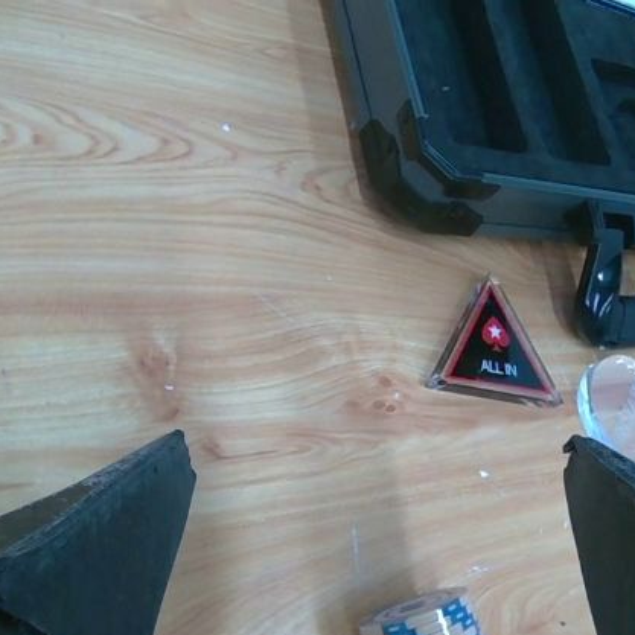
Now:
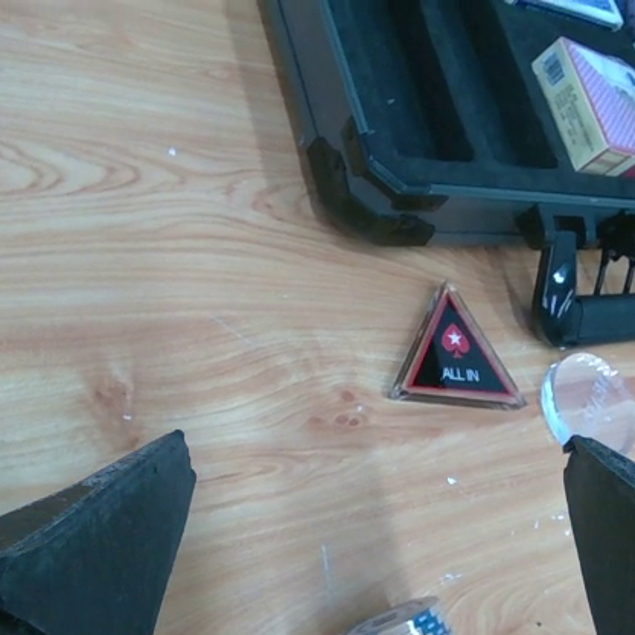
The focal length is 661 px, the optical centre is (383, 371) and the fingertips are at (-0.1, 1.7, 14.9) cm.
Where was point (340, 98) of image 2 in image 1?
[397, 81]
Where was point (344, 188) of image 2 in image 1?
[396, 171]
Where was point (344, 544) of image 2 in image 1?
[375, 529]
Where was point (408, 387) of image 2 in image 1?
[446, 377]
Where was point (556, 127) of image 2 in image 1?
[611, 124]
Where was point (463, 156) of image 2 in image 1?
[516, 147]
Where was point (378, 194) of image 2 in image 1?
[430, 179]
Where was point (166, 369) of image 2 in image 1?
[210, 342]
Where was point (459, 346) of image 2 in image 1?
[498, 340]
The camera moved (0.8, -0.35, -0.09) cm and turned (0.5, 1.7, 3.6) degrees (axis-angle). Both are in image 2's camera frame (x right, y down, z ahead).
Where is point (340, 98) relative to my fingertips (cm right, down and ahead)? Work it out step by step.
Match in image 1: (397, 81)
Lens distortion: small
Corrected for the turn = (397, 81) rotated by (-0.5, -1.7, -3.6) degrees = (359, 88)
Shift in x = 359 − 340 = 19 px
Pixels from centre = 359 − 383 = -24 px
Depth = (focal length × move right − pixels from centre × move ahead) ÷ shift = (661 × 0.8 − (-24) × (-0.09)) ÷ 19 = (528.8 − 2.16) ÷ 19 = 526.64 ÷ 19 = 27.7 cm
Right of the camera = (x − centre x) × depth ÷ focal length = (340 − 383) × 27.7 ÷ 661 = -1.8 cm
Down from the camera = (y − centre y) × depth ÷ focal length = (98 − 371) × 27.7 ÷ 661 = -11.4 cm
From the fingertips = (right, down, depth) − fingertips = (-1.8, -11.4, 27.7) − (-0.1, 1.7, 14.9) = (-1.7, -13.1, 12.8) cm
Between the fingers? no
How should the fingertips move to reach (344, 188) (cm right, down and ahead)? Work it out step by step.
Match in image 1: (396, 171)
Lens distortion: small
Corrected for the turn = (396, 171) rotated by (-0.5, -1.7, -3.6) degrees = (364, 177)
Shift in x = 364 − 344 = 20 px
Pixels from centre = 364 − 383 = -19 px
Depth = (focal length × move right − pixels from centre × move ahead) ÷ shift = (661 × 0.8 − (-19) × (-0.09)) ÷ 20 = (528.8 − 1.71) ÷ 20 = 527.09 ÷ 20 = 26.4 cm
Right of the camera = (x − centre x) × depth ÷ focal length = (344 − 383) × 26.4 ÷ 661 = -1.6 cm
Down from the camera = (y − centre y) × depth ÷ focal length = (188 − 371) × 26.4 ÷ 661 = -7.3 cm
From the fingertips = (right, down, depth) − fingertips = (-1.6, -7.3, 26.4) − (-0.1, 1.7, 14.9) = (-1.5, -9.0, 11.5) cm
Between the fingers? no
